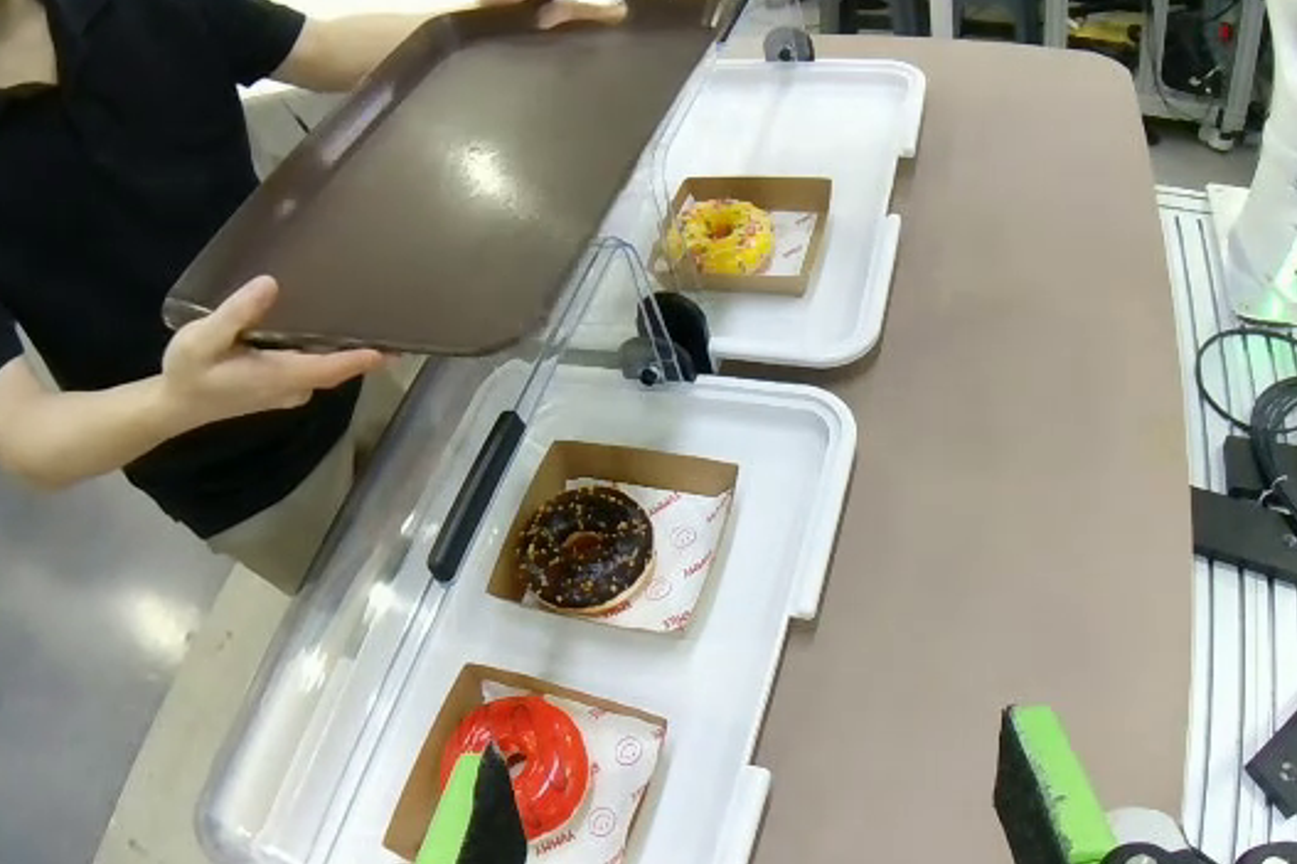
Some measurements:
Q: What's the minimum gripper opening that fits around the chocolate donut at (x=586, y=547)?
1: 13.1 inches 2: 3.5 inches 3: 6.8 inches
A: 2
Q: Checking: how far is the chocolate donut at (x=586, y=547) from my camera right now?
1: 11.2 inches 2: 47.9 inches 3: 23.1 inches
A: 3
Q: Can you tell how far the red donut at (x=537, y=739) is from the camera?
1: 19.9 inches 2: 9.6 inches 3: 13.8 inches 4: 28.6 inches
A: 1
